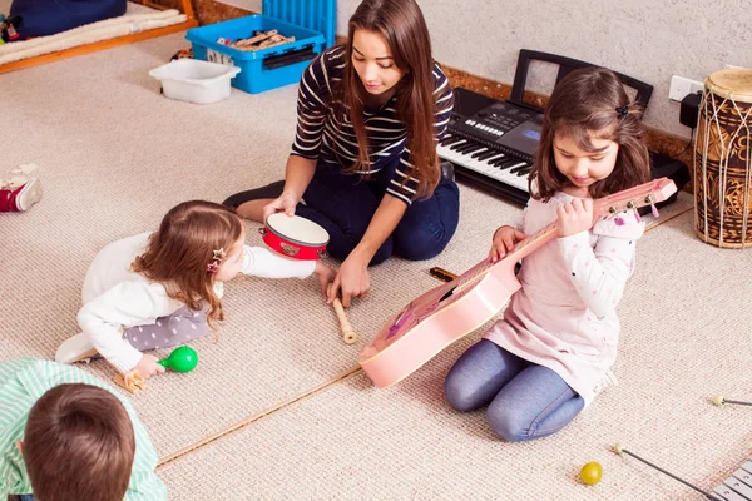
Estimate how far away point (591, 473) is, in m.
1.58
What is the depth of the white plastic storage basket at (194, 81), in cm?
328.3
